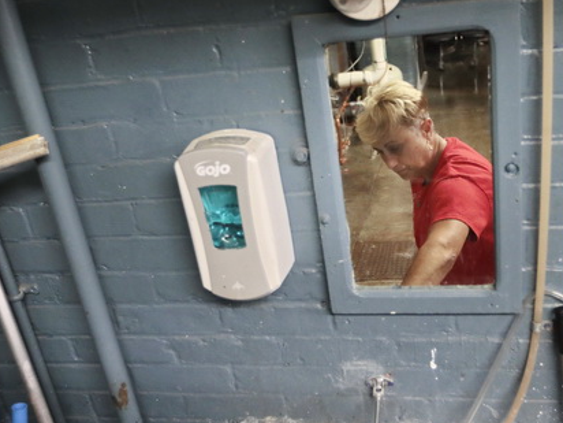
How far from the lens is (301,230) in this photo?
1189 millimetres

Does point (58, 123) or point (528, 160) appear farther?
point (58, 123)

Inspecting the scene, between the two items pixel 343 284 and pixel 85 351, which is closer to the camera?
pixel 343 284

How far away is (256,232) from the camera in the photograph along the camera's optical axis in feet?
3.55

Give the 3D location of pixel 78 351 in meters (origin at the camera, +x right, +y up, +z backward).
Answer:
(-0.47, -0.33, -1.47)

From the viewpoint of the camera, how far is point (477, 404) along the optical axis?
3.93 feet

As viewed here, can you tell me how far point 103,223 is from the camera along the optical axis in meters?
1.32

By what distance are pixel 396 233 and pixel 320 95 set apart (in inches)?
16.1

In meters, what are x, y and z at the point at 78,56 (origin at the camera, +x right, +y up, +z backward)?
(-0.37, 0.29, -1.20)

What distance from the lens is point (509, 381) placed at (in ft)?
3.86

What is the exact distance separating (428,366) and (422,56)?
2.06 feet

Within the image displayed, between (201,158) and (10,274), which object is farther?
(10,274)

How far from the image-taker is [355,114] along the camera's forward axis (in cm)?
131

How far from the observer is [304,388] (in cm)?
133

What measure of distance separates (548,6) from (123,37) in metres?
0.75

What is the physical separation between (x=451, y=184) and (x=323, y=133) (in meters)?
0.34

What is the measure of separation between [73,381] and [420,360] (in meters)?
0.84

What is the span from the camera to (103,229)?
4.33 ft

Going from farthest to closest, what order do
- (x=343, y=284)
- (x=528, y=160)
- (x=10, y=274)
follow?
(x=10, y=274), (x=343, y=284), (x=528, y=160)

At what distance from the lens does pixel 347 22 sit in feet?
3.33

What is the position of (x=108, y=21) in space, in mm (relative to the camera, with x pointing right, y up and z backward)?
(-307, 344, -1158)

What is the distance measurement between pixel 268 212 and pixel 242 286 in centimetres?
16

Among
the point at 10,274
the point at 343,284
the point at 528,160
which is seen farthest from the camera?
the point at 10,274
